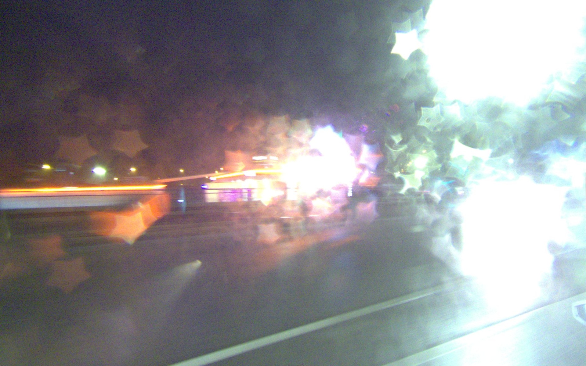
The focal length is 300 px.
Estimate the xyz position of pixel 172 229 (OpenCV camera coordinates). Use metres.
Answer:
(-3.14, 1.09, 7.69)

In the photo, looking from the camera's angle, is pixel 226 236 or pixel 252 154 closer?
pixel 226 236

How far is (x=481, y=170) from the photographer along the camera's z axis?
185 ft

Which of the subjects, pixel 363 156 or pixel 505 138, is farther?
pixel 505 138

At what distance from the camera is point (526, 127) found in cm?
2009

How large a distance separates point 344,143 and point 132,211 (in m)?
8.75

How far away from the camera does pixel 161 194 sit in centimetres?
1157

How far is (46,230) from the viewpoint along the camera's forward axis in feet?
26.0

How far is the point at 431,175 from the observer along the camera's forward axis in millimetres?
54960

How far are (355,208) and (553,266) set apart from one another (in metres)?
9.87

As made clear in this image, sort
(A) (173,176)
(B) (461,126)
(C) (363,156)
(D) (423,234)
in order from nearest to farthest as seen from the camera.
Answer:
(D) (423,234)
(C) (363,156)
(B) (461,126)
(A) (173,176)

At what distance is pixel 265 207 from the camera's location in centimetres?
956

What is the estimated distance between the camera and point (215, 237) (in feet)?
25.4

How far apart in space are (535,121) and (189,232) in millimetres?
22232

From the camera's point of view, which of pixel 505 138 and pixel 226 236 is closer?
pixel 226 236

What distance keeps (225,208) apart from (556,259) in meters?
7.99

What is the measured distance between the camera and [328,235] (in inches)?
326

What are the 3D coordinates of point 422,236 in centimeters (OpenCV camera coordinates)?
(353, 138, 835)

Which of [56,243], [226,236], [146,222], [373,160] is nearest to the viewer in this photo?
[56,243]

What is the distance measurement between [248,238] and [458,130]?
19700mm

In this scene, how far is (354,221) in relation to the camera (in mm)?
10713

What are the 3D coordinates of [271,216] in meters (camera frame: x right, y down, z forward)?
(-0.89, 1.14, 11.44)

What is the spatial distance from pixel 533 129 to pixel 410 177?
129 ft
